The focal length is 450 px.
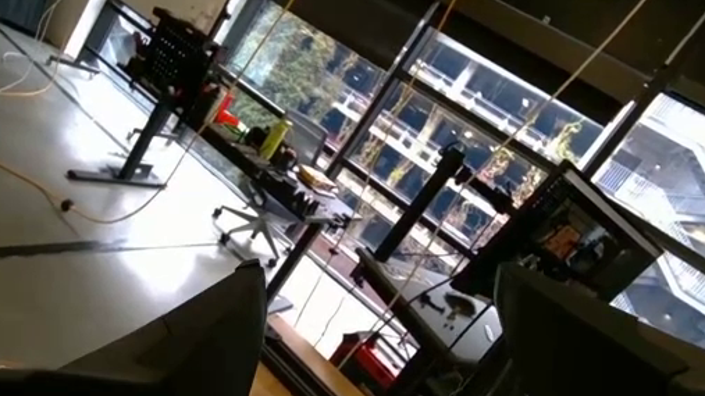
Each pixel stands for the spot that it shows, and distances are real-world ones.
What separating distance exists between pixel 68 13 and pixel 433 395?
5146 mm

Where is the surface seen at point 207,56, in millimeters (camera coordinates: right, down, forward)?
(-749, -734, 2306)

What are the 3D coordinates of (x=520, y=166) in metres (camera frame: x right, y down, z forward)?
(1.242, -0.236, 3.364)

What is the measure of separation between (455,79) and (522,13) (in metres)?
0.634

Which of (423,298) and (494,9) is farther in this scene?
(494,9)

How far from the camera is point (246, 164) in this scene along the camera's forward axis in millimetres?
2310

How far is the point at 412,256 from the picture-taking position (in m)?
1.380

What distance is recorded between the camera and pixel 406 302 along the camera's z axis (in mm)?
1145

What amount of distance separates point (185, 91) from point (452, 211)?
202.4 centimetres

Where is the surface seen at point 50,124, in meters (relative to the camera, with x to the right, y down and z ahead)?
(-2.213, -0.541, 3.212)

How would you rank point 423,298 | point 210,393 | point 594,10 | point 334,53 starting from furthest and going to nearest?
point 334,53 → point 594,10 → point 423,298 → point 210,393

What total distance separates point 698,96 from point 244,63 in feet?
11.146

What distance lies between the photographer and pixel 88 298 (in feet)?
6.487

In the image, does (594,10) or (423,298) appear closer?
(423,298)

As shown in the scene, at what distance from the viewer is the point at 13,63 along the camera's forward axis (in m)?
3.739

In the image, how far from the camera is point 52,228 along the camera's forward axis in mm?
2256

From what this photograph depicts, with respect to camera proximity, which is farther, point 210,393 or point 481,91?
point 481,91

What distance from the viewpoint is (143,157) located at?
3435 mm

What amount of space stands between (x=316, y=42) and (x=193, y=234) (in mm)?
1887

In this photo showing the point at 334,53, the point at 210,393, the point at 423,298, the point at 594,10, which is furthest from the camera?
the point at 334,53

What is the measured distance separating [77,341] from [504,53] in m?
3.195

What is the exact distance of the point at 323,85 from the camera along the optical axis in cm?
377.6

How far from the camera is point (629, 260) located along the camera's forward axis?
1.211 meters
